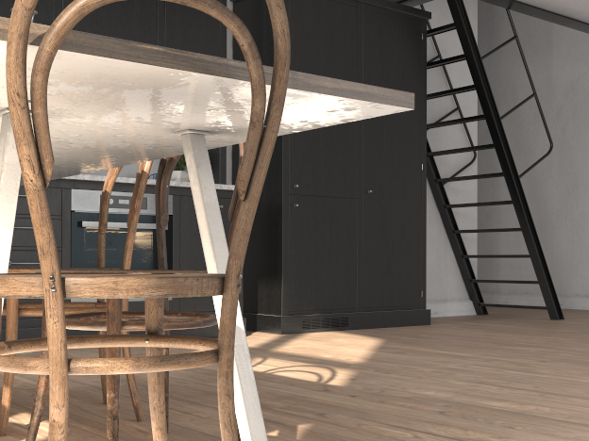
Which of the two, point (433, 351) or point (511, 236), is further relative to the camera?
point (511, 236)

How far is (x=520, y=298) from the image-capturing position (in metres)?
8.95

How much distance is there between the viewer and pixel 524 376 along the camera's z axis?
341 cm

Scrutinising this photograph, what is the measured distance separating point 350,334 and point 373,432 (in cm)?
312

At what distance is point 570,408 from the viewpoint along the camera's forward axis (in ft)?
8.70

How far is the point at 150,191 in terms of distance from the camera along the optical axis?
4.91 metres

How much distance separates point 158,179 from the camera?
2317 millimetres

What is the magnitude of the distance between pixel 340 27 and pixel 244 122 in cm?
433

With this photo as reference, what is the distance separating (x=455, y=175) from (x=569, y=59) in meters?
2.31

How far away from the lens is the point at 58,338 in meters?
1.10

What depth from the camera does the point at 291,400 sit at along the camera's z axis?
112 inches

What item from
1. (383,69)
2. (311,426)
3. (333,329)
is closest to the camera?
(311,426)

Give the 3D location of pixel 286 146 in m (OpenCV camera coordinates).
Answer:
(-0.05, -0.48, 5.52)

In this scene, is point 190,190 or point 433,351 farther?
point 190,190

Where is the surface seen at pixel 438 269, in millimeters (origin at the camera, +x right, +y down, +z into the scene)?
(1253, 432, 7235)

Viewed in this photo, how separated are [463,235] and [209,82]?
636cm

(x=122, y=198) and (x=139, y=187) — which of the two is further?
(x=122, y=198)

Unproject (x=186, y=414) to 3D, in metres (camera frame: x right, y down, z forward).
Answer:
(-0.33, 0.60, 2.57)

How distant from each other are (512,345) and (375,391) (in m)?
1.94

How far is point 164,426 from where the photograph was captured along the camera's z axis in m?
1.52

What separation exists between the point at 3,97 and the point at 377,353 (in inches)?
122

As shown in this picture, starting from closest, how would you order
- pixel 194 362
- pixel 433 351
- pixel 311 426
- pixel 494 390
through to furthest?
pixel 194 362 < pixel 311 426 < pixel 494 390 < pixel 433 351

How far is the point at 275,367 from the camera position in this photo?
370 cm
